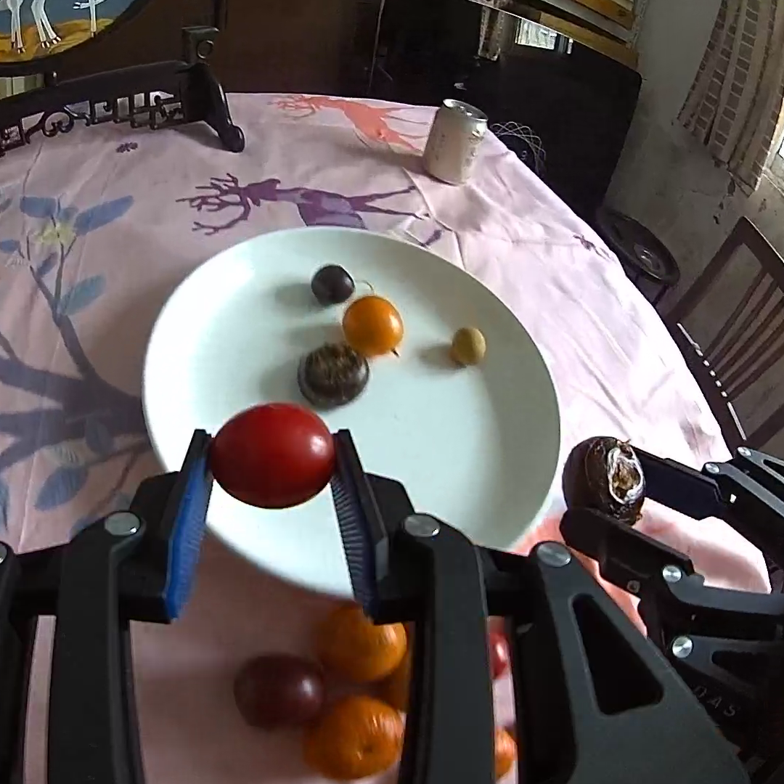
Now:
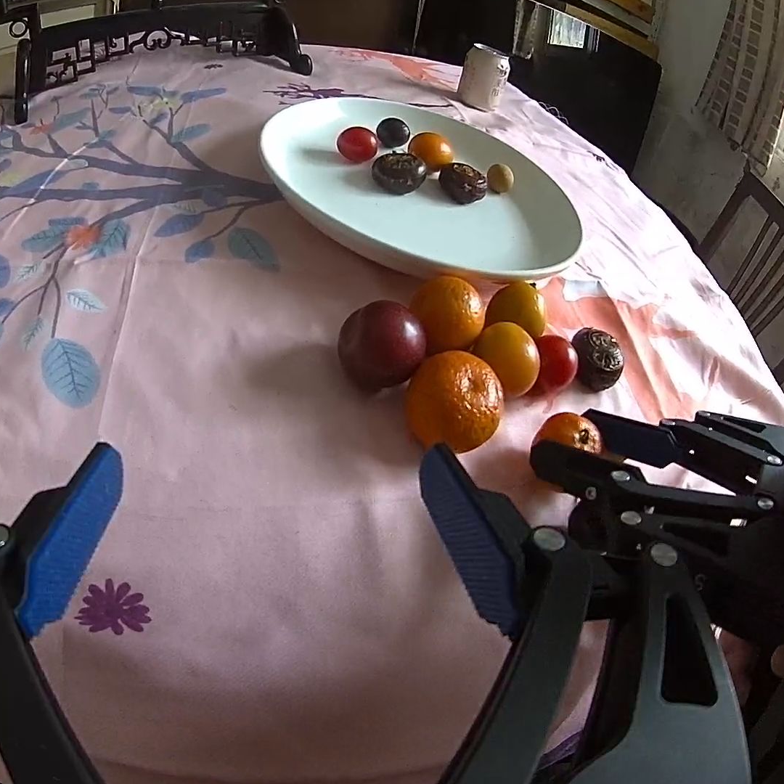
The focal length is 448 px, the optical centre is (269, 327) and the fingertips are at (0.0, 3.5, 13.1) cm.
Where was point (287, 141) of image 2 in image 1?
[183, 341]
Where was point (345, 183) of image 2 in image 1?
[263, 396]
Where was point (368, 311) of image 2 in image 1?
[262, 669]
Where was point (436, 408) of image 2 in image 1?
[330, 767]
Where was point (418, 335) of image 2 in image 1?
[316, 691]
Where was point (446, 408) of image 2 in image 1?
[339, 769]
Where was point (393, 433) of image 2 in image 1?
[291, 758]
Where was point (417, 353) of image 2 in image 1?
[315, 708]
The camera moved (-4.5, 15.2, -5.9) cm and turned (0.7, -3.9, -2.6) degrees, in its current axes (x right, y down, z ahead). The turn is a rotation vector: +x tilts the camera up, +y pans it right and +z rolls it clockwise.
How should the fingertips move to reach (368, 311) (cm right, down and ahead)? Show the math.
In image 1: (262, 669)
Lens distortion: too large to triangulate
Depth by eye ≈ 19.3 cm
Right of the camera = (x − centre x) × depth / focal length = (368 − 269) × 19.3 / 448 = 4.3 cm
Down from the camera = (y − centre y) × depth / focal length = (311 − 327) × 19.3 / 448 = -0.7 cm
Offset = (right, down, depth) − fingertips = (4.3, -0.7, 19.3) − (0.0, 3.5, 13.1) = (4.3, -4.2, 6.2) cm
Would the fingertips close on that exact spot? no
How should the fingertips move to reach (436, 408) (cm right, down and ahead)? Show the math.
In image 1: (330, 767)
Lens distortion: too large to triangulate
Depth by eye ≈ 16.9 cm
Right of the camera ≈ 6.7 cm
Down from the camera ≈ 3.3 cm
Offset = (right, down, depth) − fingertips = (6.7, 3.3, 16.9) − (0.0, 3.5, 13.1) = (6.7, -0.2, 3.8) cm
Would the fingertips close on that exact spot? no
